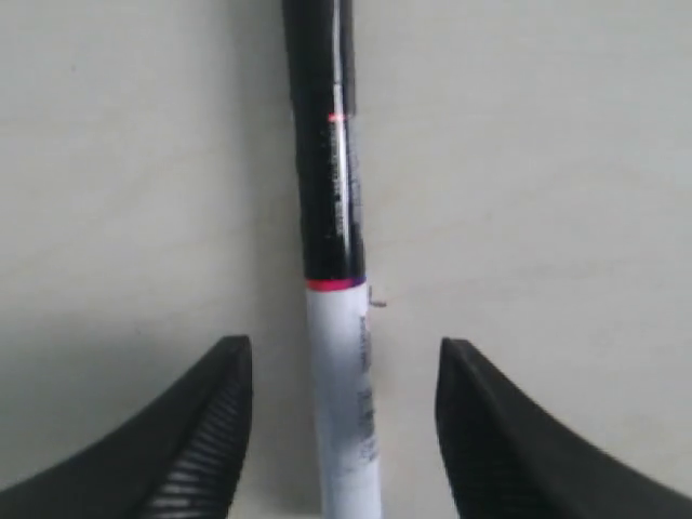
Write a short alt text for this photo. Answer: A black and white pen-like object lies on a pale surface between two dark gripper fingers.
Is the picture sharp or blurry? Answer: It is rather blurry, and the small printing on the object can't be read clearly.
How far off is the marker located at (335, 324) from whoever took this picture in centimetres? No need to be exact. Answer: ~12 cm.
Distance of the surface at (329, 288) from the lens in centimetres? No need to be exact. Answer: ~11 cm.
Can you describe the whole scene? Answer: A slim pen or marker lies on a plain, light-coloured surface, running from the top of the view to the bottom. Its upper part is black and its lower part is white, with a thin pinkish-red band where they meet. Two dark gripper fingers reach in from the lower corners, one on each side of it.
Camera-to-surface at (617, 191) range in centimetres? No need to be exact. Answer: ~12 cm.
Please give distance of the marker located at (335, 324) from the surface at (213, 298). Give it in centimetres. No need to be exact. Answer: ~4 cm.
